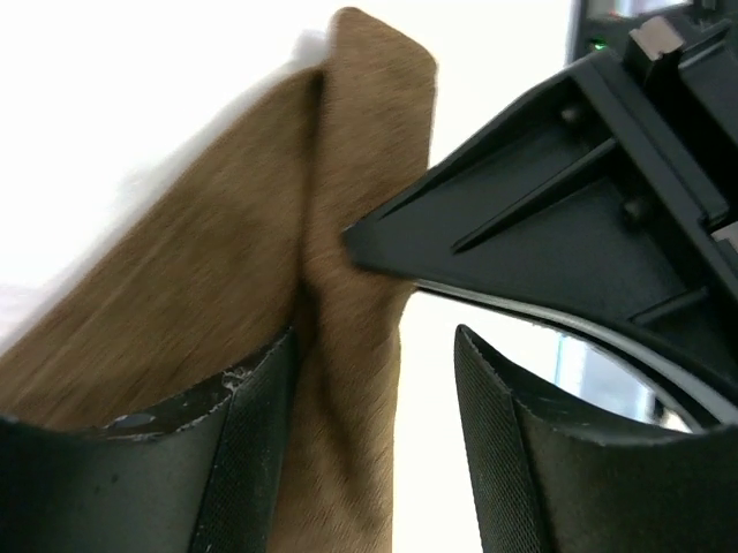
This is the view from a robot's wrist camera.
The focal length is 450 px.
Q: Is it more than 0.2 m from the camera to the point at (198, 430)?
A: Nope
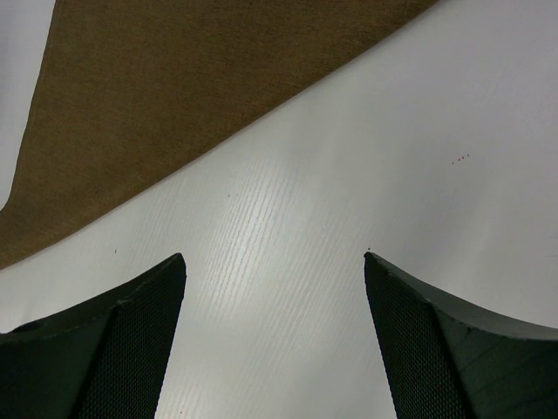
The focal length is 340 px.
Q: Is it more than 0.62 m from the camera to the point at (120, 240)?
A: Nope
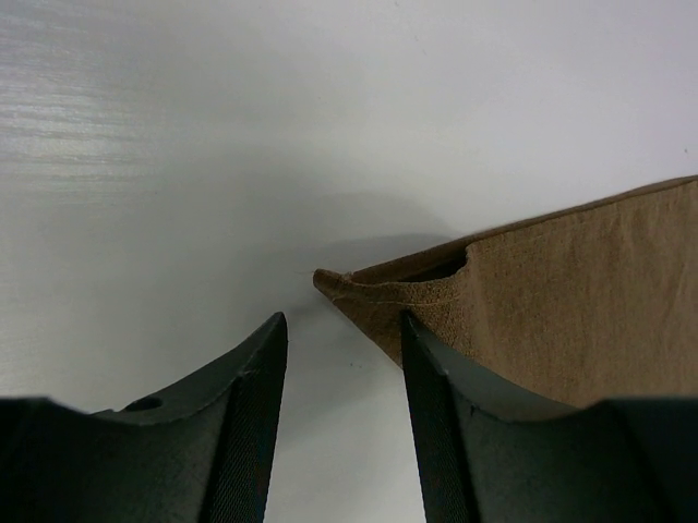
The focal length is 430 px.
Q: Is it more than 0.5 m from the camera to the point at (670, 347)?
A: Nope
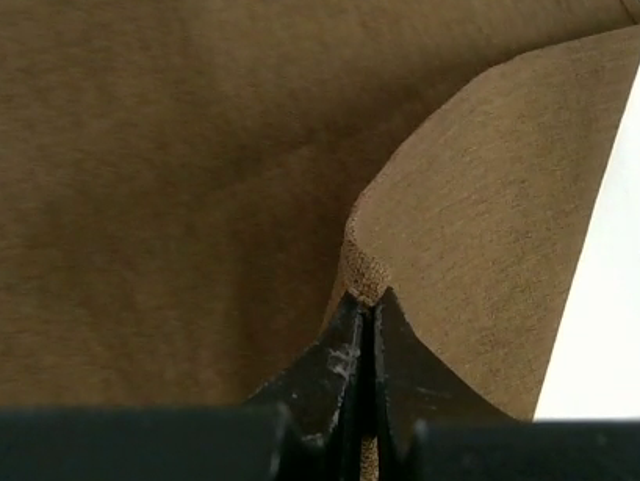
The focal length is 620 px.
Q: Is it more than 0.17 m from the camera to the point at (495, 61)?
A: Yep
